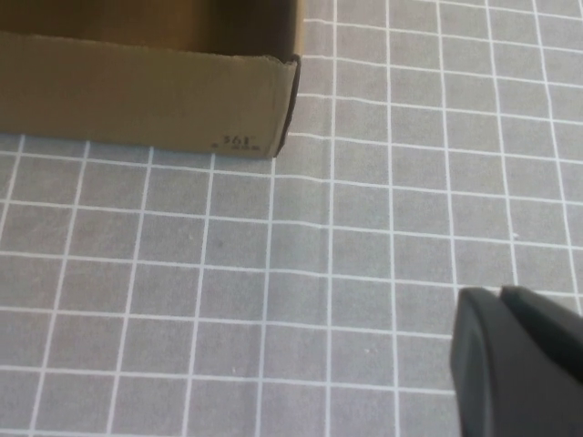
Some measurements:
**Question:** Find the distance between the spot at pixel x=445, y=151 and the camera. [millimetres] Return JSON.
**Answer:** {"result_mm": 461}

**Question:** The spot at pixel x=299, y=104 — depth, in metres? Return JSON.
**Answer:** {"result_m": 0.464}

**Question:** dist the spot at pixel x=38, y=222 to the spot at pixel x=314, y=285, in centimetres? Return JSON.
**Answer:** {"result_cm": 20.7}

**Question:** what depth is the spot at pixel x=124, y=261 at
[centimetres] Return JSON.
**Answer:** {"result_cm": 39.9}

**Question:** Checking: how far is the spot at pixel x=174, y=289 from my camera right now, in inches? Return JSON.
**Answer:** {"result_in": 15.6}

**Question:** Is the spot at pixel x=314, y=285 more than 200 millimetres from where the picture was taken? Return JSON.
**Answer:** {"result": true}

